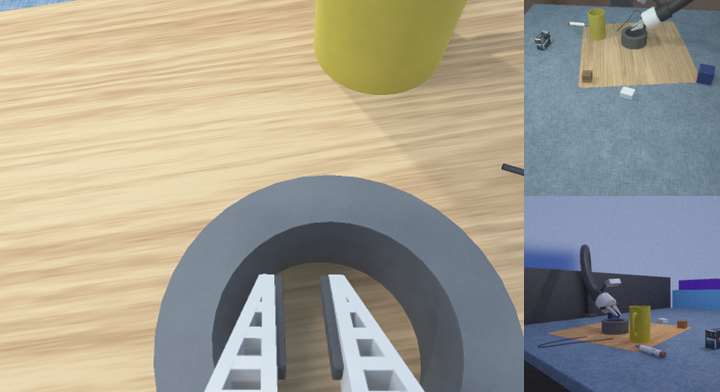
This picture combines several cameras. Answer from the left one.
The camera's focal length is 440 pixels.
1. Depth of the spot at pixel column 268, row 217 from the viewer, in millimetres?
~153 mm.
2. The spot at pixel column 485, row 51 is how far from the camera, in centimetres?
~23.9 cm.
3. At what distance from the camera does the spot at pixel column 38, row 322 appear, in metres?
~0.190 m.
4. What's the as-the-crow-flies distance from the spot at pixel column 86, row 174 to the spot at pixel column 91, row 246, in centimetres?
~3.9 cm.
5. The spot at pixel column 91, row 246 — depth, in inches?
~8.0 in.
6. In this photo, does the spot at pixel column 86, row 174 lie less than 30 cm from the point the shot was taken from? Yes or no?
Yes.
